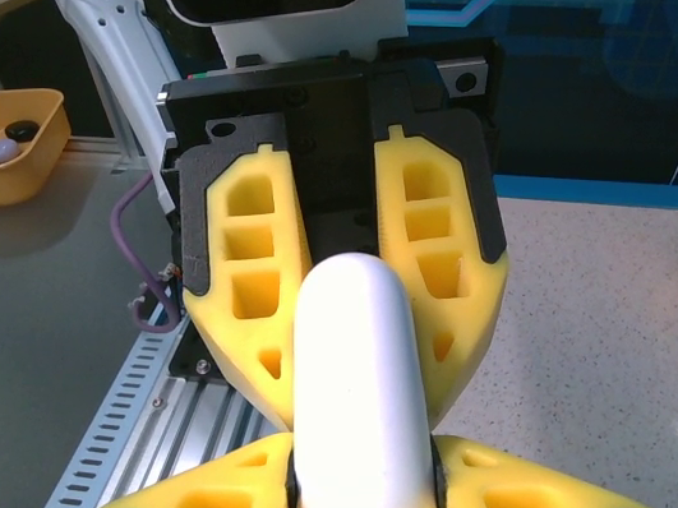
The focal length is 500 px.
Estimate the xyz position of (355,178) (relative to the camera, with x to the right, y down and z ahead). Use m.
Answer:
(0.005, -0.022, 0.150)

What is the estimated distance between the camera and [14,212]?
694 mm

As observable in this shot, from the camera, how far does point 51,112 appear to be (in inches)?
30.28

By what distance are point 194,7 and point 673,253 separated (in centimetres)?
66.0

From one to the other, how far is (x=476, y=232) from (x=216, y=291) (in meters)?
0.057

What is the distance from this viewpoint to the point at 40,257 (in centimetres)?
62.1

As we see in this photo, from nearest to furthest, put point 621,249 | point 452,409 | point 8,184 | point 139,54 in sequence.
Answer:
point 139,54 → point 452,409 → point 621,249 → point 8,184

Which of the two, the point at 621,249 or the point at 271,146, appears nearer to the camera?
the point at 271,146

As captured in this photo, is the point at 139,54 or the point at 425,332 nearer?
the point at 425,332

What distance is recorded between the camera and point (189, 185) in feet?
0.382

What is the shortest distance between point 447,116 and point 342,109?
3.0 centimetres

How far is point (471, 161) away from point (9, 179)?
73.3 centimetres

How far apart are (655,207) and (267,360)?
0.740 meters

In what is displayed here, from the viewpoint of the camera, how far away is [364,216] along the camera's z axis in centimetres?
15.5

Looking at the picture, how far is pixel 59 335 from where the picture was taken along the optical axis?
0.526 meters

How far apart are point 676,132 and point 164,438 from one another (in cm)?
74.3

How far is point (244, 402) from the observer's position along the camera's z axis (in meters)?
0.457

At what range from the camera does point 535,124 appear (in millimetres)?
700

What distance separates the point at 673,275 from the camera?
1.852 ft

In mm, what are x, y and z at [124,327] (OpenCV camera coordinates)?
(-226, 78, 531)

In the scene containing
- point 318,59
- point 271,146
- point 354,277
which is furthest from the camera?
point 318,59

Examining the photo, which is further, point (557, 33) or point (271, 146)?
point (557, 33)

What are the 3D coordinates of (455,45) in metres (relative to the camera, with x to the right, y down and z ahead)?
(0.032, -0.057, 0.138)
